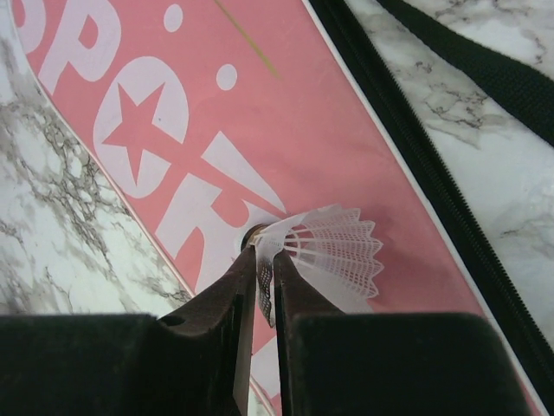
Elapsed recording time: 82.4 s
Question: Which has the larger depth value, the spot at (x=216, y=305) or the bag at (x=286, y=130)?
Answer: The bag at (x=286, y=130), by depth.

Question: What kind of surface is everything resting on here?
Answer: A white and grey marble-patterned surface

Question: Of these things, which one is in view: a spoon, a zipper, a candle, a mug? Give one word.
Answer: Zipper

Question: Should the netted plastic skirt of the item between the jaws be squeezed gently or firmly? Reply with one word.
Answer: Gently

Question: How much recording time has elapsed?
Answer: 82.4 seconds

